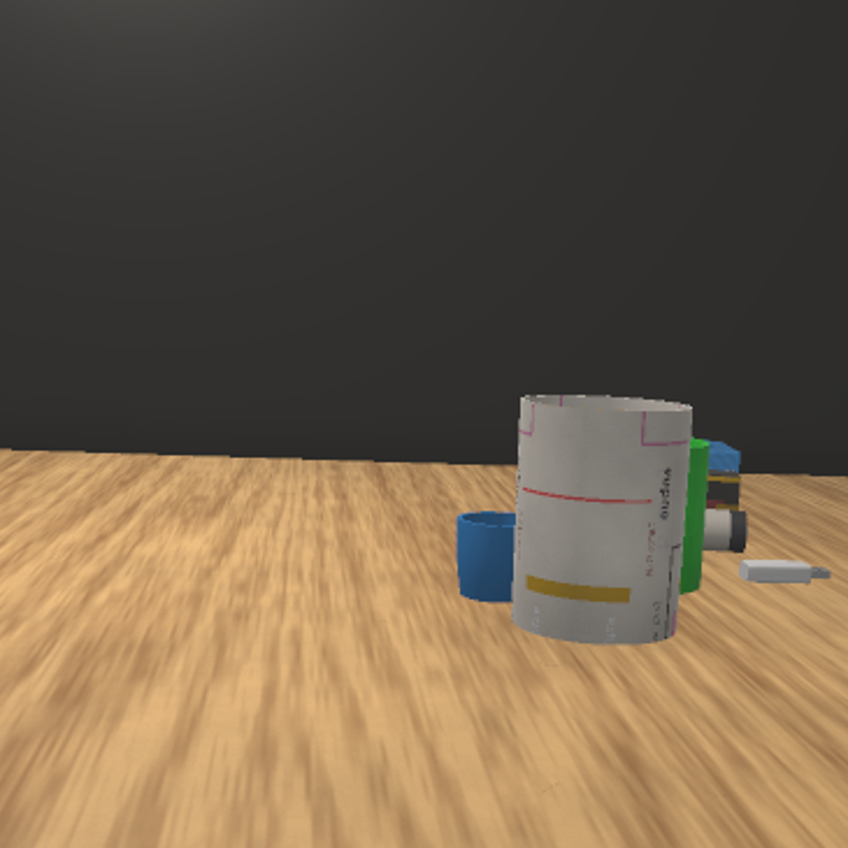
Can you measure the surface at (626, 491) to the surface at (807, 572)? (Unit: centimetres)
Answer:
20.7
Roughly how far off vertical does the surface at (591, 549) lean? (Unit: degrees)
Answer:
1
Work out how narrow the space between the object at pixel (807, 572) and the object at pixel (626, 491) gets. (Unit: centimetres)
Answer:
10.8
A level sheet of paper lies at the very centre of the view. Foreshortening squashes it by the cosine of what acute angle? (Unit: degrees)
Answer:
84
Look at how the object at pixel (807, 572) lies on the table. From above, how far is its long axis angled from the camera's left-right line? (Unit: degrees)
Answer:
6
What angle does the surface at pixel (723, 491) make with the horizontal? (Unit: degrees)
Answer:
90
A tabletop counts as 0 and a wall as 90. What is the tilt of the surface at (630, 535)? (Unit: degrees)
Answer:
89
